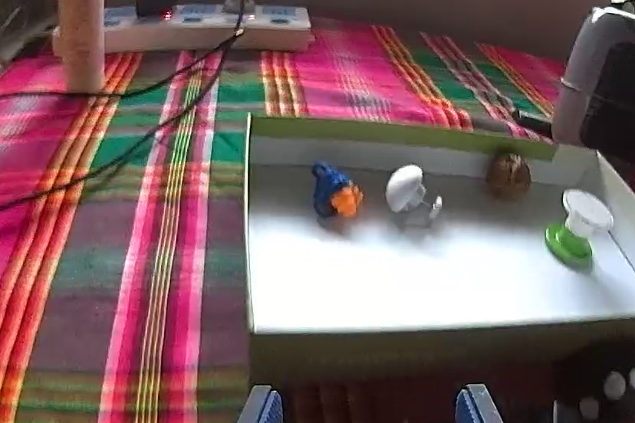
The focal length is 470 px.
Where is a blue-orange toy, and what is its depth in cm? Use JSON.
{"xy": [336, 197], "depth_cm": 23.8}
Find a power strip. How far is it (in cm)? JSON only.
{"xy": [191, 27], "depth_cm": 36.3}
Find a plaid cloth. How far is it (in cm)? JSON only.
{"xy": [59, 356], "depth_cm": 16.1}
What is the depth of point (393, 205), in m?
0.250
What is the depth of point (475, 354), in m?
0.182
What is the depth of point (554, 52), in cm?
63.6
